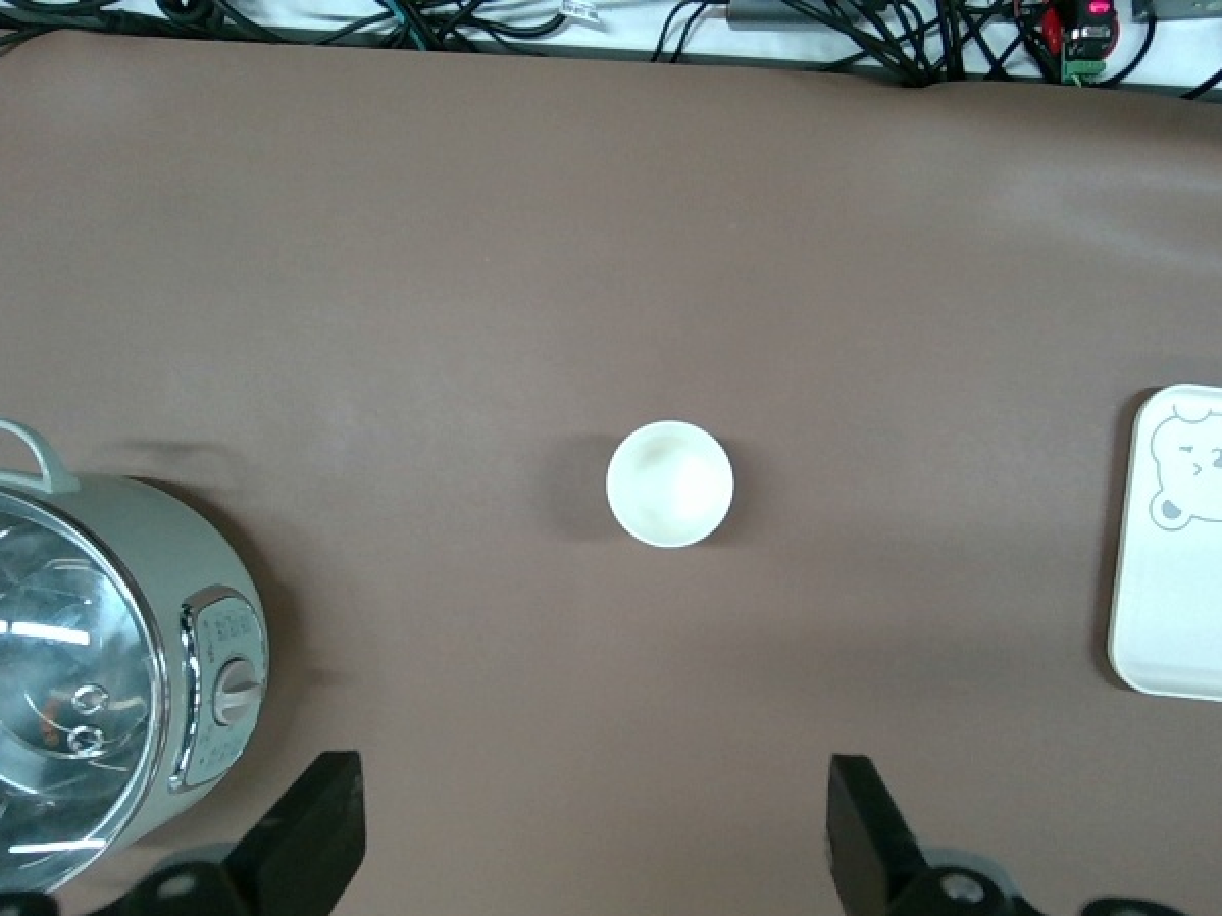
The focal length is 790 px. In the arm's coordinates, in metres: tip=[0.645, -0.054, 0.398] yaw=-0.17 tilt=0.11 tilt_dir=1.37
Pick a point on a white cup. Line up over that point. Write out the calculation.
White cup: at (668, 474)
Going straight down, the gripper lands at: (630, 597)
Gap right in the picture ≈ 0.027 m
Gap up in the picture ≈ 0.085 m
Picture right, in the arm's axes = (cos(yaw), sin(yaw)) = (cos(-0.17), sin(-0.17)) = (0.986, -0.169)
Picture up, in the arm's axes = (-sin(yaw), cos(yaw)) = (0.169, 0.986)
Move = gap right × picture right + gap up × picture up = 0.027 × (0.986, -0.169) + 0.085 × (0.169, 0.986) = (0.041, 0.079) m
Goal = tip + move = (0.645, -0.054) + (0.041, 0.079) = (0.686, 0.025) m
Length of the move = √(0.041² + 0.079²) = 0.089 m
Lined up to begin with (within 0.02 m)? 0.089 ≥ 0.02, so no
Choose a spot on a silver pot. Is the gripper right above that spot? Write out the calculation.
Silver pot: at (170, 611)
Going straight down, the gripper lands at: (630, 597)
Gap right in the picture ≈ -0.261 m
Gap up in the picture ≈ 0.009 m
Picture right, in the arm's axes = (cos(yaw), sin(yaw)) = (cos(-0.17), sin(-0.17)) = (0.986, -0.169)
Picture up, in the arm's axes = (-sin(yaw), cos(yaw)) = (0.169, 0.986)
Move = gap right × picture right + gap up × picture up = -0.261 × (0.986, -0.169) + 0.009 × (0.169, 0.986) = (-0.256, 0.053) m
Goal = tip + move = (0.645, -0.054) + (-0.256, 0.053) = (0.389, -0.001) m
Length of the move = √((-0.256)² + 0.053²) = 0.261 m
Lined up (within 0.02 m)? 0.261 ≥ 0.02, so no
